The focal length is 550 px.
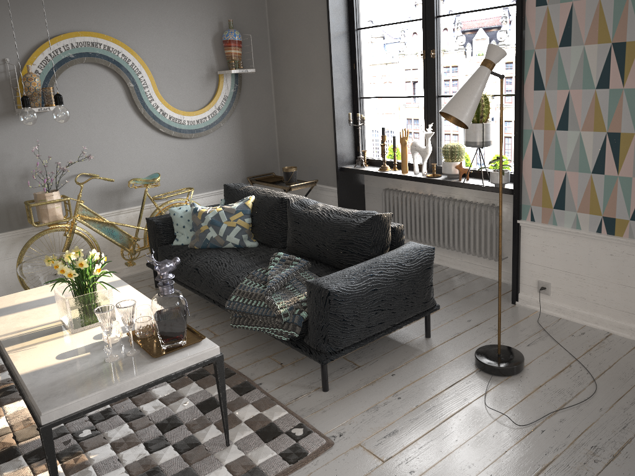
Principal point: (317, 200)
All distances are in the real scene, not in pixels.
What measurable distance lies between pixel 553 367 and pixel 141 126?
3667 mm

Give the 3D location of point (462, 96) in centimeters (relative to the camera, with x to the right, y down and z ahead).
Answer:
(69, -49, 260)

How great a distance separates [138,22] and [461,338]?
358 cm

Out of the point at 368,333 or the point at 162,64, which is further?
the point at 162,64

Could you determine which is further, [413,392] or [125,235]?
[125,235]

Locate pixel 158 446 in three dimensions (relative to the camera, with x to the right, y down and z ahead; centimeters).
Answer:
(-72, 112, 249)

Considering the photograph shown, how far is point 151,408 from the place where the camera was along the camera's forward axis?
279cm

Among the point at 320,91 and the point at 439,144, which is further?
the point at 320,91

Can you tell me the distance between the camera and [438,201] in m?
4.42

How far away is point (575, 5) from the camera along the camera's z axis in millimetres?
3109

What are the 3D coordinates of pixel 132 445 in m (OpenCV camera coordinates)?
(-0.84, 1.12, 2.50)

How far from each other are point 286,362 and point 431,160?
2.10 metres

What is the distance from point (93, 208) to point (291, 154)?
1932 mm

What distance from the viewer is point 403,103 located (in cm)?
4505

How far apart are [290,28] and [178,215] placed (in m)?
2.11

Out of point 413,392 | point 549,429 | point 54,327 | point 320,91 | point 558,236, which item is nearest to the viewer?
point 549,429

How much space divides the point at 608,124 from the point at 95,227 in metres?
3.74

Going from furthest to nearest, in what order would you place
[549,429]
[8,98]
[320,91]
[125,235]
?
1. [320,91]
2. [125,235]
3. [8,98]
4. [549,429]

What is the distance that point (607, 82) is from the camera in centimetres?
306

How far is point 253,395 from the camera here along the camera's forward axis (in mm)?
2833

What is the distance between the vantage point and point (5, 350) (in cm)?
244

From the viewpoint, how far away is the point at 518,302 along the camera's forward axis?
3.74 m

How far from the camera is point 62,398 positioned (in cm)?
201
